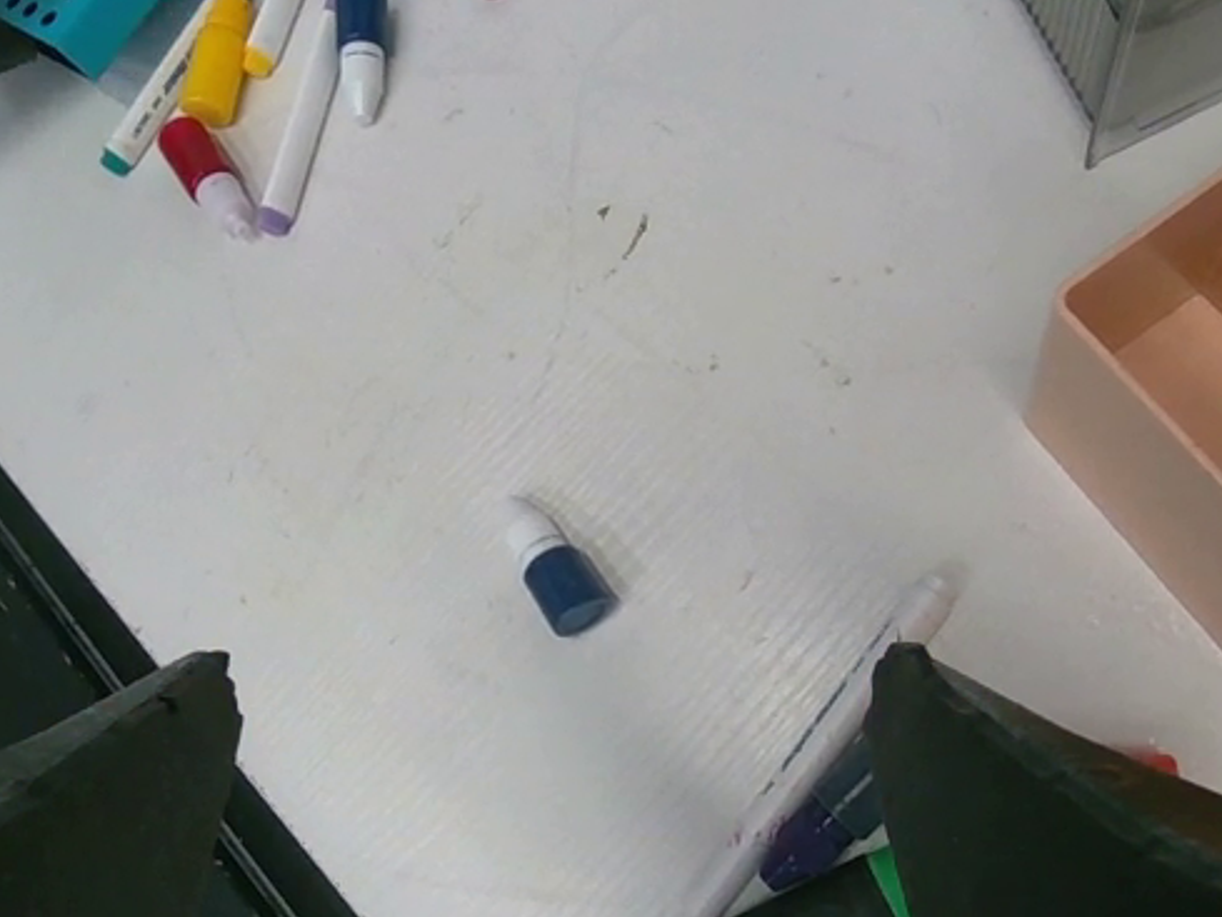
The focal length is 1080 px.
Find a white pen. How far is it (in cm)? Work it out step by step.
Position in the image: (833, 730)
Opposite edges: (695, 916), (946, 577)
Apparent size = sqrt((946 - 695)**2 + (916 - 577)**2) = 422 px
Actual size ~ 12.5 cm
Distance = focal length * actual size / apparent size = 1080 * 12.5 / 422 = 32.0 cm
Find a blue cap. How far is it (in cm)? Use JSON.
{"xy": [361, 1], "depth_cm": 40.9}
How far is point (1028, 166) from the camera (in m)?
0.337
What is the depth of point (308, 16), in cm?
43.8
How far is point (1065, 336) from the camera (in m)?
0.247
